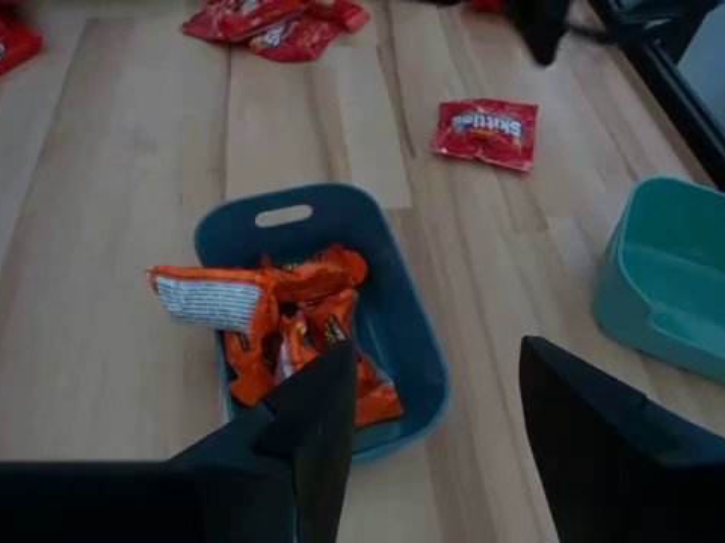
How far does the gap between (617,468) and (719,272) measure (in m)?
0.341

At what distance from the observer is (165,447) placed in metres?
0.261

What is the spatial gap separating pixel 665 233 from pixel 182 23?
46.2 cm

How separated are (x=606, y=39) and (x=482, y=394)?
1.366 feet

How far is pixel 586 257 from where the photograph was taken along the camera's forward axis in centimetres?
34.1

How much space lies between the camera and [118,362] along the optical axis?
28.6 cm

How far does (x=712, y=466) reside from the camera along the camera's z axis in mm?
49

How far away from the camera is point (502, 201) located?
1.204 feet

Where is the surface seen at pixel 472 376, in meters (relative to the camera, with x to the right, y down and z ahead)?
(0.065, 0.062, 0.288)

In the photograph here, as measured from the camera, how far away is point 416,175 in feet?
1.240

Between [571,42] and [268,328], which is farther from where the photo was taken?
[571,42]

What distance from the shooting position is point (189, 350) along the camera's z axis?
11.47 inches

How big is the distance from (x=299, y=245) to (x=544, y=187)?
19.6 cm

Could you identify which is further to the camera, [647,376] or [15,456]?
[647,376]

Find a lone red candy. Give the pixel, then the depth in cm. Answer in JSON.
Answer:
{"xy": [487, 128], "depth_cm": 39.2}

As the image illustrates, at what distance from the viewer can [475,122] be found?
39.5 centimetres

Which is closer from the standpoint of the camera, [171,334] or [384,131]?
[171,334]

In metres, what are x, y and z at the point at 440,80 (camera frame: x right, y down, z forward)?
(0.071, -0.174, 0.447)
